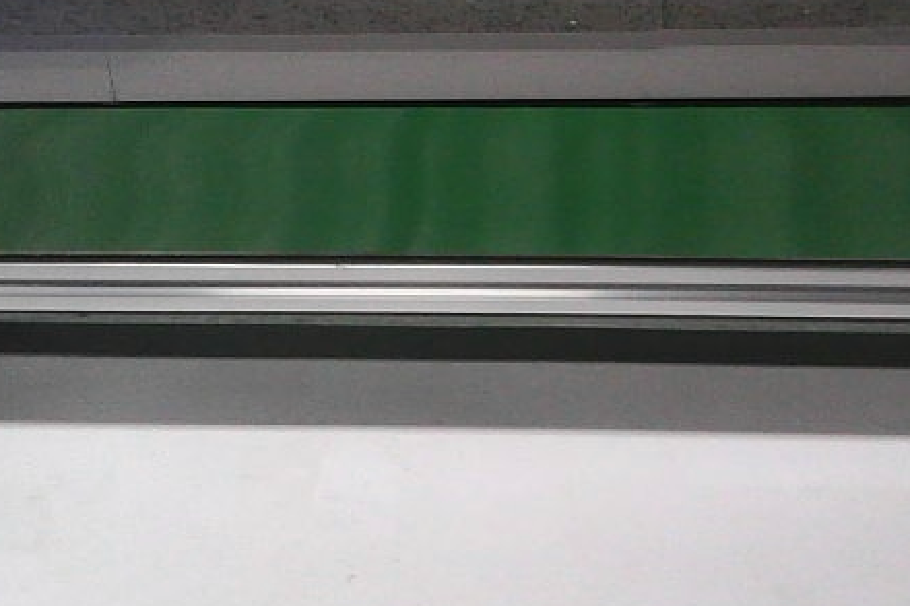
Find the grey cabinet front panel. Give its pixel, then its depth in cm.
(712, 66), 67.9 cm
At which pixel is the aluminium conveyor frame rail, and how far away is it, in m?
(659, 291), 0.360 m
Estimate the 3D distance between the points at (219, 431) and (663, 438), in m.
0.165
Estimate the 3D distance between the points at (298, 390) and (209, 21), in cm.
34.6
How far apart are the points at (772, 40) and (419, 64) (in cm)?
23.6
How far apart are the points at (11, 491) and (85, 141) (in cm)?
17.1
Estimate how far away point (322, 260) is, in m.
0.362
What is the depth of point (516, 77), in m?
0.693
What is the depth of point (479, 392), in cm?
39.8
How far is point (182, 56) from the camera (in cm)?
69.2
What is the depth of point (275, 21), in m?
0.662
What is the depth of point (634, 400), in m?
0.389
